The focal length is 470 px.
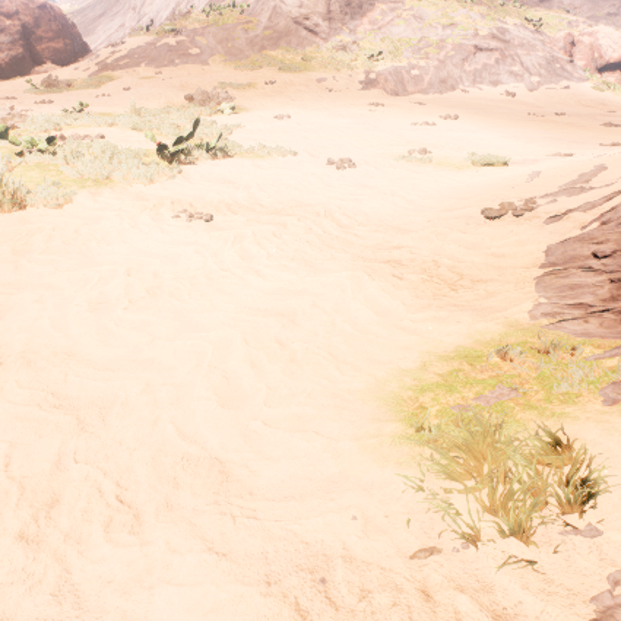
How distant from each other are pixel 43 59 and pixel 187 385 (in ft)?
76.0

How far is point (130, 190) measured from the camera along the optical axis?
583 centimetres

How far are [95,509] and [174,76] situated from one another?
19196 mm

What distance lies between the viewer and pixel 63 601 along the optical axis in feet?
4.84

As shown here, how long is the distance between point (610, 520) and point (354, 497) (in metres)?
0.78

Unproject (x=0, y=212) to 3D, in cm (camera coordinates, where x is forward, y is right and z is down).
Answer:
(481, -333, -105)

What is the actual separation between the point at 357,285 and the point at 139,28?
22.4m

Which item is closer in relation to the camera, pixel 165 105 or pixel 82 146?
pixel 82 146

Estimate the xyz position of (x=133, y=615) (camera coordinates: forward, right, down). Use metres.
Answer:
(1.41, -0.54, 0.93)

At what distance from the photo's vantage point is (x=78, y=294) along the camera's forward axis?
3.33m

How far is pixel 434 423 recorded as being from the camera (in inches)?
83.6

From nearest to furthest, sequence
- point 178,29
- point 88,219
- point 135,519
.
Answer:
point 135,519 → point 88,219 → point 178,29

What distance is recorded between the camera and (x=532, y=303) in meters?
3.07

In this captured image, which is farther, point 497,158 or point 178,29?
point 178,29

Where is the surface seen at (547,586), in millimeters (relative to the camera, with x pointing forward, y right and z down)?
(1292, 623, 732)

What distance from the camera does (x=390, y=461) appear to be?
1897 millimetres

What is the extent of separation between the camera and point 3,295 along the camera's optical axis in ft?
10.6

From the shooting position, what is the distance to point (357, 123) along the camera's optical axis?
40.8 feet

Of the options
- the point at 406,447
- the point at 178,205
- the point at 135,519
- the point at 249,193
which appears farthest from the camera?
the point at 249,193

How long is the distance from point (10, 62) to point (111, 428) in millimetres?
22974

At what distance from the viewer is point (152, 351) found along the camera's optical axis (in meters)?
2.77

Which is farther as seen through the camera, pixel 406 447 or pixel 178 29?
pixel 178 29

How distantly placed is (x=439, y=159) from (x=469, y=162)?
533 millimetres
